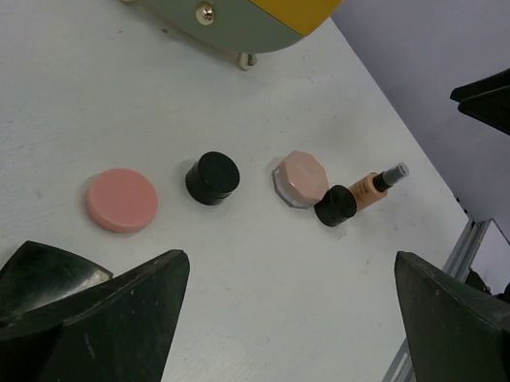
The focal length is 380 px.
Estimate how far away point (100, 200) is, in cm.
30.6
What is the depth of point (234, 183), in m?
0.38
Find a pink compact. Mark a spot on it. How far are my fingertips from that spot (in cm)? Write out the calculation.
Where the fingertips would meet: pixel (289, 259), depth ~ 14.9 cm
Pink compact: pixel (121, 200), depth ~ 31.7 cm
Forward = object depth - fingertip depth = 31.7 - 14.9 = 16.8 cm
Right of the fingertips ~ -14.6 cm
Down from the fingertips ~ -3.1 cm
Distance = sqrt(forward**2 + right**2 + down**2) = sqrt(16.8**2 + (-14.6)**2 + (-3.1)**2) = 22.5 cm
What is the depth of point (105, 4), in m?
0.41
